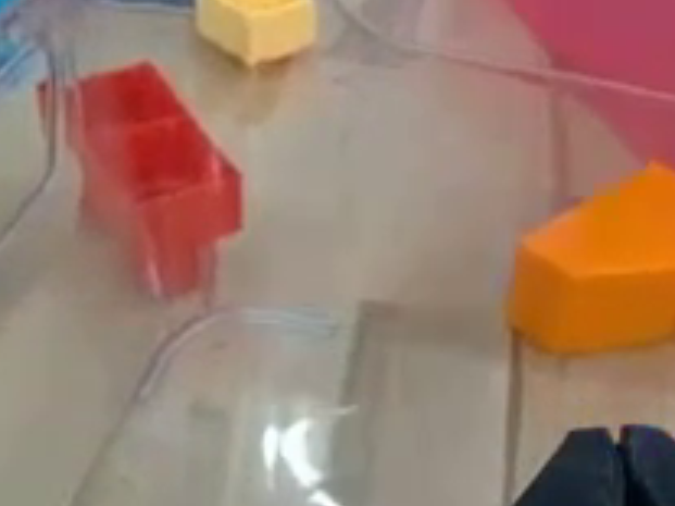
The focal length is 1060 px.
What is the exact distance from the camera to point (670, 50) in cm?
33.6

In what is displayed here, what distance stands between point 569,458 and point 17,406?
0.20 meters

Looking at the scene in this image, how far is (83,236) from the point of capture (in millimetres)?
325

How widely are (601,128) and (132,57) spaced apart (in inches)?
6.70

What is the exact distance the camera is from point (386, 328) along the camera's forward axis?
30.0cm

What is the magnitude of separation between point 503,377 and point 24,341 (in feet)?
0.41

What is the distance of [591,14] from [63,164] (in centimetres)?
18.8

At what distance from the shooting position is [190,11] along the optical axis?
16.95 inches

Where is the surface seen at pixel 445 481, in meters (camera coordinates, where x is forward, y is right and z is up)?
(0.259, 0.027, -0.056)

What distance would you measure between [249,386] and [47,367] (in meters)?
0.05

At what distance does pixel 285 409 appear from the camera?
10.88 inches

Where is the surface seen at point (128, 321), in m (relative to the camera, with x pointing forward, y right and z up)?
(0.299, -0.054, -0.019)

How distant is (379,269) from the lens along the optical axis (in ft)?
1.05

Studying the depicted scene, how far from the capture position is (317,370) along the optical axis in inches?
11.29

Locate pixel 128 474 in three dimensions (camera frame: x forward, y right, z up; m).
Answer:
(0.259, -0.047, -0.052)

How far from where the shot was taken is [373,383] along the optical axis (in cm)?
28.4

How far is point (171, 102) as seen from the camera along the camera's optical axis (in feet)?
1.02
